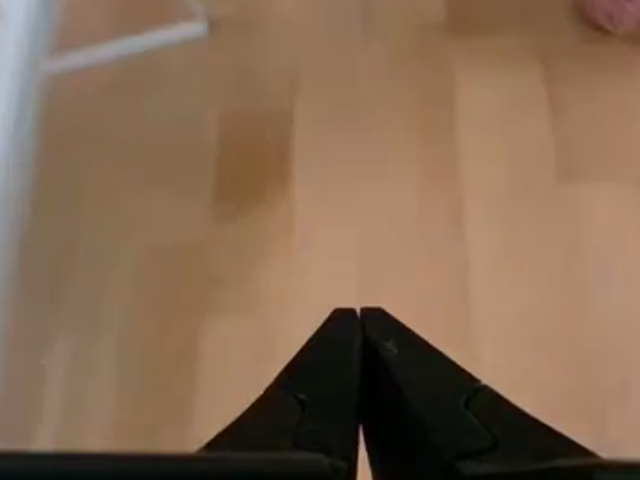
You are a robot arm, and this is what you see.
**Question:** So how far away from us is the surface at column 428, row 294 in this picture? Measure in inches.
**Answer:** 11.8 in.

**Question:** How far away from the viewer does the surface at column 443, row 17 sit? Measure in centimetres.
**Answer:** 36.4 cm.

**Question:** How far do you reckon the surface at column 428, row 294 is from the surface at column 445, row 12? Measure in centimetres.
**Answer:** 17.9 cm.

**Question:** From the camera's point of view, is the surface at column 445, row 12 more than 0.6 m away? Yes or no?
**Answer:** No.

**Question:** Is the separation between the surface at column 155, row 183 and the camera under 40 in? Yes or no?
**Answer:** Yes.

